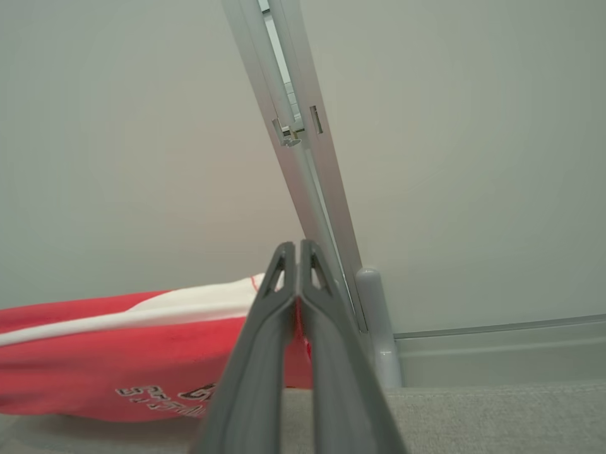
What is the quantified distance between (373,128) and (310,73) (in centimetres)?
9.8

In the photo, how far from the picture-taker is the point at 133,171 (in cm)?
43.6

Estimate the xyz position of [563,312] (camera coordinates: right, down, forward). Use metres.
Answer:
(0.390, 0.128, 0.476)

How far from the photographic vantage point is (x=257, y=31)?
1.105ft

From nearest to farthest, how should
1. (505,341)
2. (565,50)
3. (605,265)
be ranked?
(565,50) < (605,265) < (505,341)

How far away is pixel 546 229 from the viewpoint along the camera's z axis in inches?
16.36

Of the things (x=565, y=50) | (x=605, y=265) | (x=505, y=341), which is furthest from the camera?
(x=505, y=341)

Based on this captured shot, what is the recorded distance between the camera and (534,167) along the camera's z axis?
0.378 metres

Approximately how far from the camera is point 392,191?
414 millimetres

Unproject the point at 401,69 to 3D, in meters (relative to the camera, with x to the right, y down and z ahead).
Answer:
(0.108, -0.172, 0.343)

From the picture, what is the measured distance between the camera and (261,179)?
1.396 feet

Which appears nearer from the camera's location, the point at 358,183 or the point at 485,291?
the point at 358,183

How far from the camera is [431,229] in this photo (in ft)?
1.424

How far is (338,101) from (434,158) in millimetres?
136

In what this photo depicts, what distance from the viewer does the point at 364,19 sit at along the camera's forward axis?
324mm

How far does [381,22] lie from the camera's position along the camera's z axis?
32.3 cm

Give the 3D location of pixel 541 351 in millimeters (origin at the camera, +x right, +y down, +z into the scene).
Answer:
(368, 193, 489)

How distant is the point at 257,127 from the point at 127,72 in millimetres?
176

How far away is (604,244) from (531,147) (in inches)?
7.21

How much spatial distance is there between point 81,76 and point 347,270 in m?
0.454

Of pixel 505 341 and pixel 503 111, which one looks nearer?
pixel 503 111

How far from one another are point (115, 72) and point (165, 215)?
0.665 feet

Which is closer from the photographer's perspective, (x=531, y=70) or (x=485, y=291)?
(x=531, y=70)
